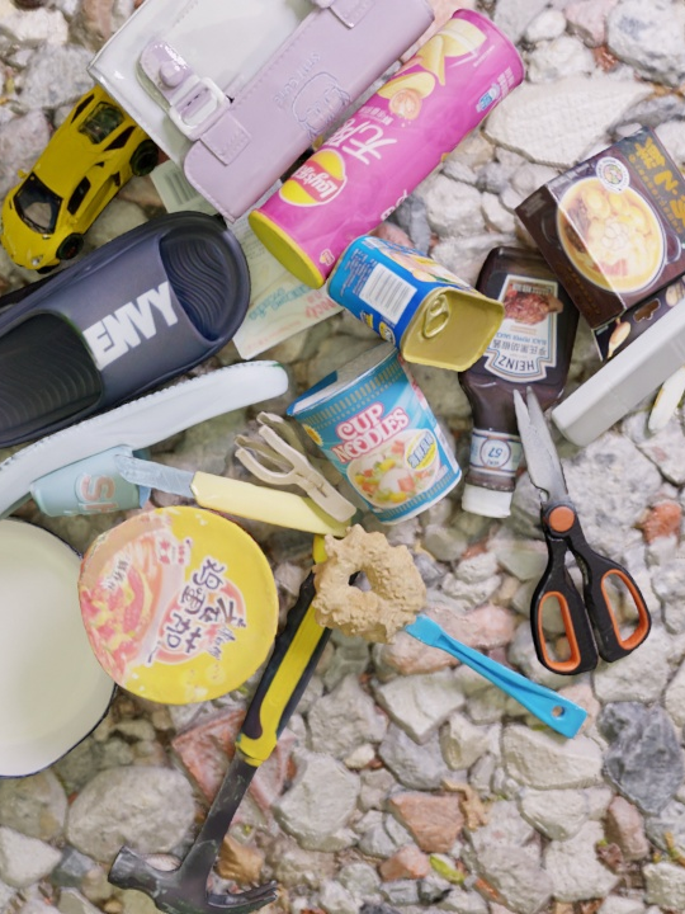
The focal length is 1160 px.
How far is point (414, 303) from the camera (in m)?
0.781
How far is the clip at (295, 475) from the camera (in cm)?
84.6
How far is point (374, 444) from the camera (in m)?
0.794
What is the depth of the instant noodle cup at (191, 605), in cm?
84.7
